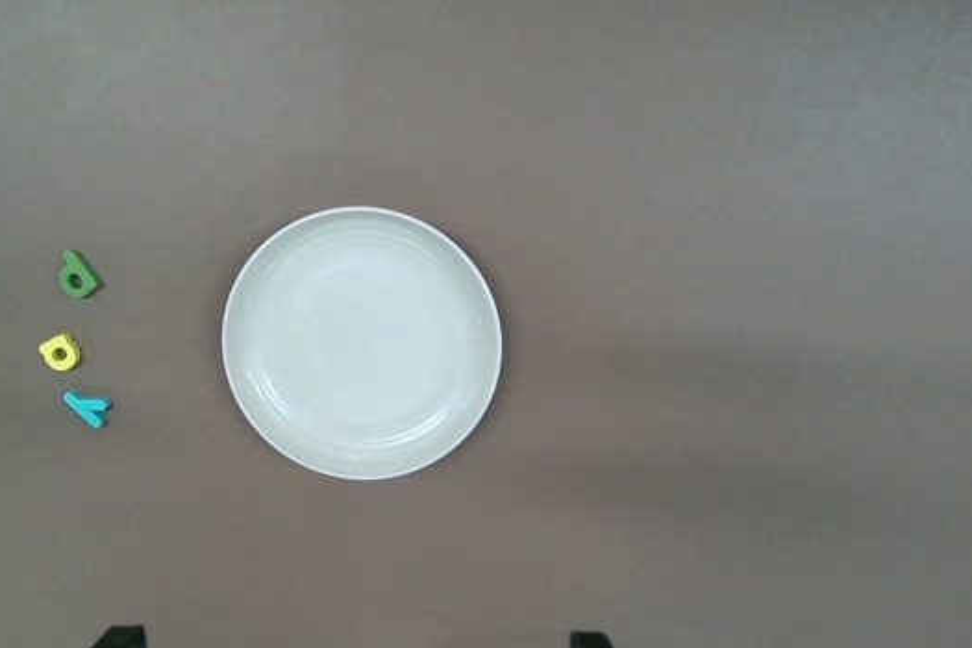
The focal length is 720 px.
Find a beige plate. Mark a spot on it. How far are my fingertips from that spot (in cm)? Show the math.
Where the fingertips would meet: at (364, 647), depth ≈ 16.4 cm
Beige plate: at (361, 345), depth ≈ 52.9 cm
Forward = object depth - fingertip depth = 52.9 - 16.4 = 36.5 cm
Right of the fingertips ≈ -2.6 cm
Down from the fingertips ≈ -9.0 cm
Straight-line distance = √(forward² + right² + down²) = √(36.5² + (-2.6)² + (-9.0)²) = 37.7 cm
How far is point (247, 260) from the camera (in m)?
0.520
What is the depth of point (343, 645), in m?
0.609
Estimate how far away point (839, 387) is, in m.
0.527
